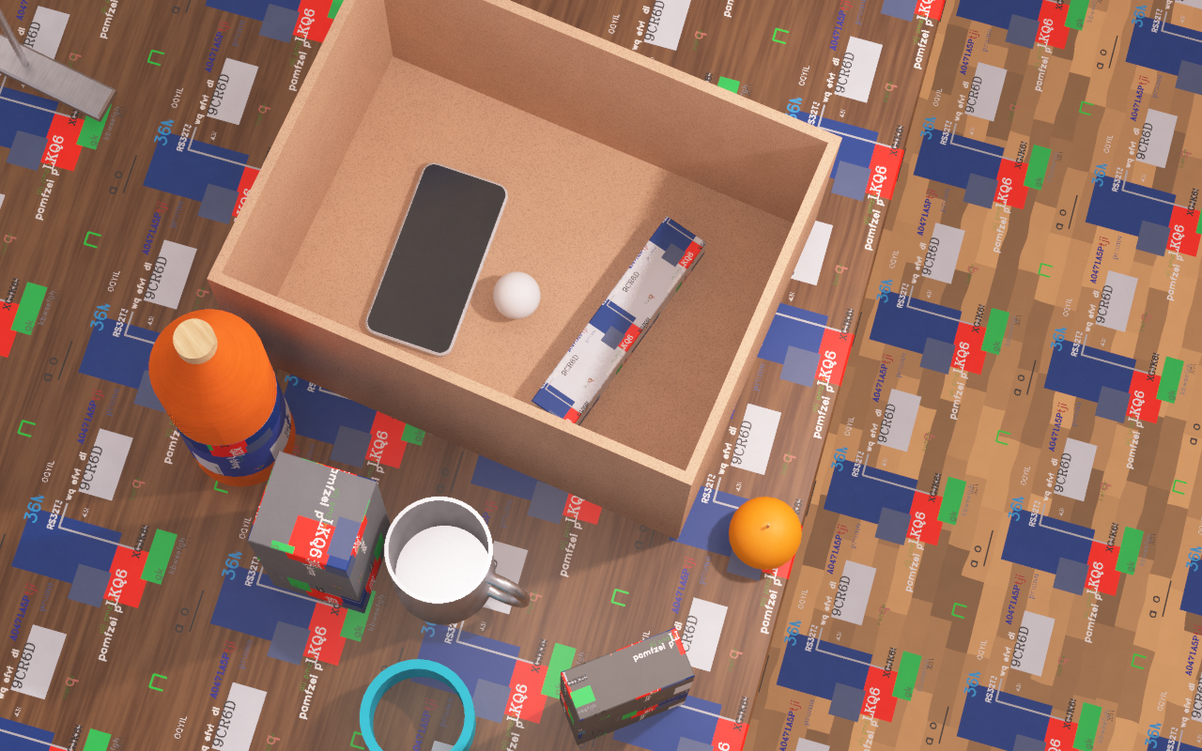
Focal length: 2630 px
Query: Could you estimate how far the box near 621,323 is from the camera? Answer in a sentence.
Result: From where the picture was taken, the box near 621,323 is about 218 centimetres away.
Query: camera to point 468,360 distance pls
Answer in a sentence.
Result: In camera coordinates, point 468,360 has a depth of 221 centimetres.
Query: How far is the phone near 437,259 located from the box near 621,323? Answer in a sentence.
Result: A straight line from the phone near 437,259 to the box near 621,323 would be 17 centimetres long.
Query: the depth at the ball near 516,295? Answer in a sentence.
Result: Along the camera's viewing axis, the ball near 516,295 is 218 centimetres out.
